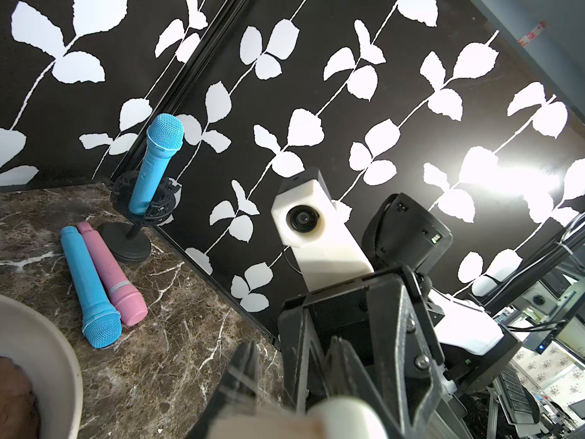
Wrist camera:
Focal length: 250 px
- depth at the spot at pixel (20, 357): 23.3 centimeters
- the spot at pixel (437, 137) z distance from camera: 63.4 centimeters
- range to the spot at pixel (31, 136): 46.4 centimeters
